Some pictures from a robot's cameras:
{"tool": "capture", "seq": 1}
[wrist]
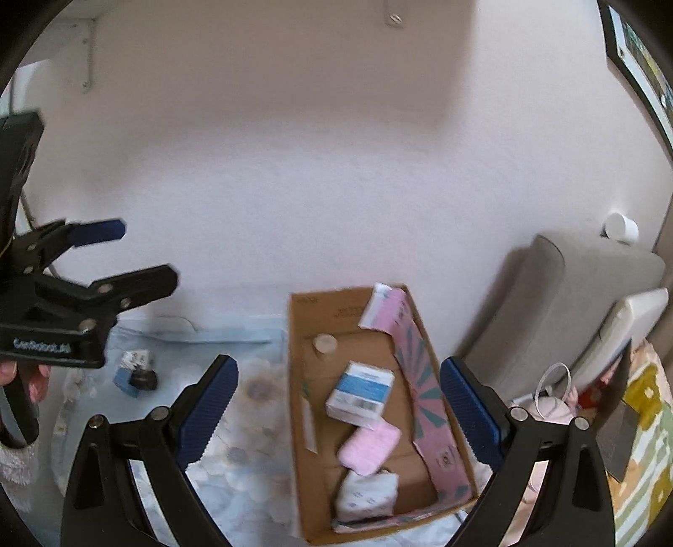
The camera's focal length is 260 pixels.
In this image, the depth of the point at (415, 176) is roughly 28.2 cm.
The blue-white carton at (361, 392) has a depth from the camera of 31.4 cm.
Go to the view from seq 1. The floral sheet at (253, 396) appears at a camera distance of 34.9 cm.
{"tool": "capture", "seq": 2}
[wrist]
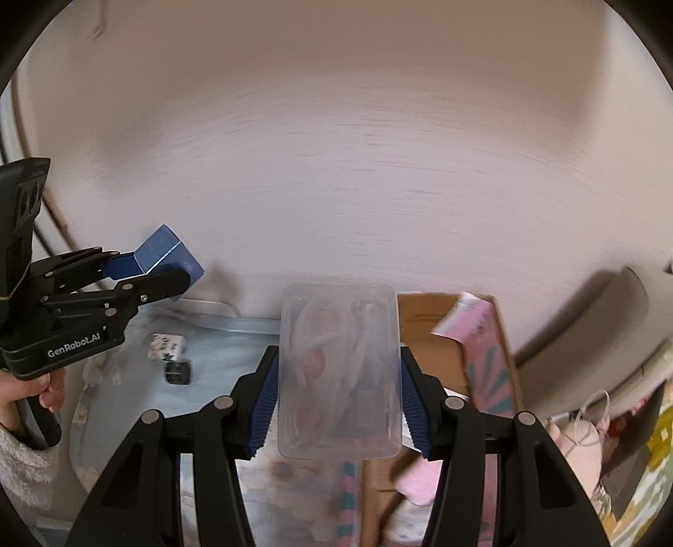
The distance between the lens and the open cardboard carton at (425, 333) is 34.2 cm.
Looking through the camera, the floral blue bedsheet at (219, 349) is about 36.1 cm away.
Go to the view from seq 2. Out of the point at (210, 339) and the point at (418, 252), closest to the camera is the point at (418, 252).
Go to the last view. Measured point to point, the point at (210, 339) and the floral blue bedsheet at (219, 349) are 2.6 cm apart.
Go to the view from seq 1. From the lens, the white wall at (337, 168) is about 27.1 cm away.
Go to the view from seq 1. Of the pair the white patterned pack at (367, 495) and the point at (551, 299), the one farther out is the point at (551, 299).
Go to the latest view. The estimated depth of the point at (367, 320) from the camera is 12.6 cm.
